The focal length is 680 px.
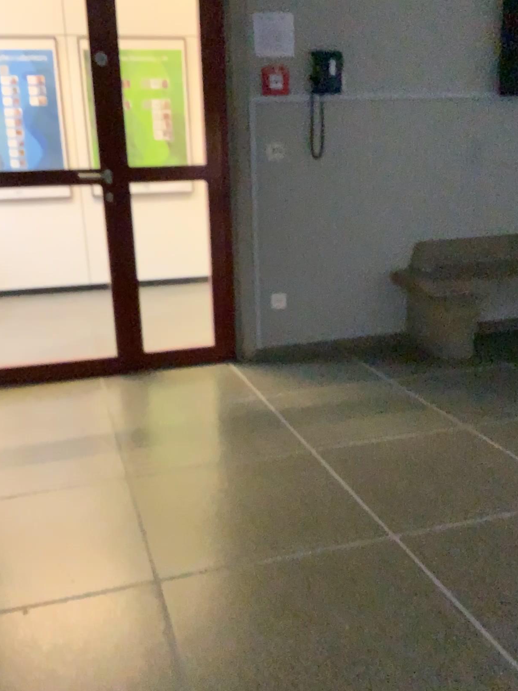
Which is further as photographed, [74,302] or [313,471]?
[74,302]

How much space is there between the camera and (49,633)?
165 centimetres

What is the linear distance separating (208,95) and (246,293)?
1.07 metres

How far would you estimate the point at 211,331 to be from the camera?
397 cm

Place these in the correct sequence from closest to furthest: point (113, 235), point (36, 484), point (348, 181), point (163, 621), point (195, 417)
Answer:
point (163, 621) < point (36, 484) < point (195, 417) < point (113, 235) < point (348, 181)

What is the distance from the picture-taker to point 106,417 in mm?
3058

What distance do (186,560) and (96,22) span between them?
270 cm

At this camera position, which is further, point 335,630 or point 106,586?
point 106,586

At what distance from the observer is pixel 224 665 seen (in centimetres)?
154

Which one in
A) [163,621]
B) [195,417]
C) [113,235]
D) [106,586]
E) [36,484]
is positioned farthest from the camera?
[113,235]

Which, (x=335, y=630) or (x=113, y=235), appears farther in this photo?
(x=113, y=235)

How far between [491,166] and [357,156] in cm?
88

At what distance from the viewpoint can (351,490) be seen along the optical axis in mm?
2347

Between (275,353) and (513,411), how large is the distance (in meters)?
1.41

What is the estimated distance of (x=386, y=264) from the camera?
13.4ft

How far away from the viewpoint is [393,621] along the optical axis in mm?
1686

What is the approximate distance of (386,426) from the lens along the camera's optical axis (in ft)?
9.54

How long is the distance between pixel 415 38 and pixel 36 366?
272 centimetres

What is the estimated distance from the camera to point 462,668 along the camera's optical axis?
152 centimetres

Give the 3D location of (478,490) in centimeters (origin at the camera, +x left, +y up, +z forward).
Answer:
(-74, -49, 232)

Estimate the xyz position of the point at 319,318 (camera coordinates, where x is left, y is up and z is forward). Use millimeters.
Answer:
(-358, 157, 4044)

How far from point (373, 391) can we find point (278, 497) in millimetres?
1184

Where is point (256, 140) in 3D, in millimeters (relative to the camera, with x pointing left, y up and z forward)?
(16, 1098, 3688)
